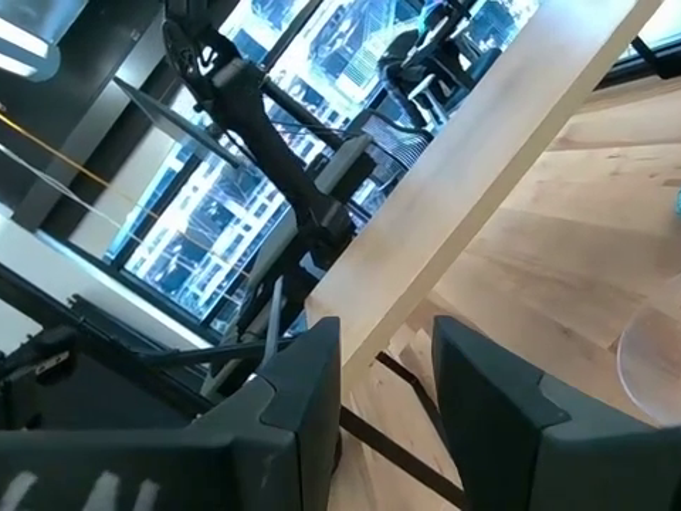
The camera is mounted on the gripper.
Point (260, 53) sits 345 cm from the camera.
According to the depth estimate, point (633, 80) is 50 cm from the camera.
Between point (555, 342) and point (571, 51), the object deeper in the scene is point (555, 342).
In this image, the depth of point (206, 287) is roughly 364 cm.
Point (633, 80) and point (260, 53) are 336 cm apart.
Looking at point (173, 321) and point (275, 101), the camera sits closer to point (275, 101).
